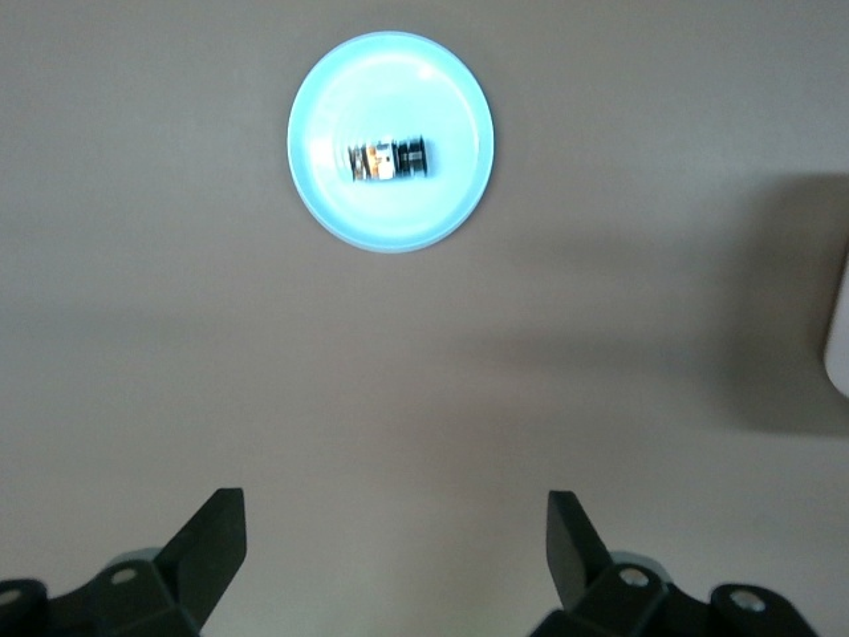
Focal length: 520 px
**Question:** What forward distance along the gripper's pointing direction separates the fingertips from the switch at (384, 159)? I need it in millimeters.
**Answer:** Still 294 mm.

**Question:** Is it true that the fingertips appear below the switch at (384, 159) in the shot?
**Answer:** Yes.

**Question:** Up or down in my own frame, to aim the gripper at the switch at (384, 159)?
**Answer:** Move up.

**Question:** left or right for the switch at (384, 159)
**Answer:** It's left for the switch at (384, 159).

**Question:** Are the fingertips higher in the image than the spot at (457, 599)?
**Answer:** Yes.

